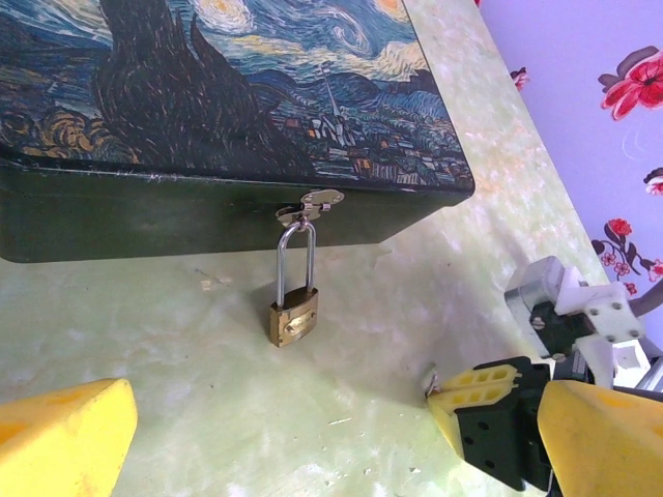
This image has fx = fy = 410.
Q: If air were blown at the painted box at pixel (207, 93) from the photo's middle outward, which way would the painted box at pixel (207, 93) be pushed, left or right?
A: Left.
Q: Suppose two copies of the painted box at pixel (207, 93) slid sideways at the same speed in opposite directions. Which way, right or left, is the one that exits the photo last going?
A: Right.
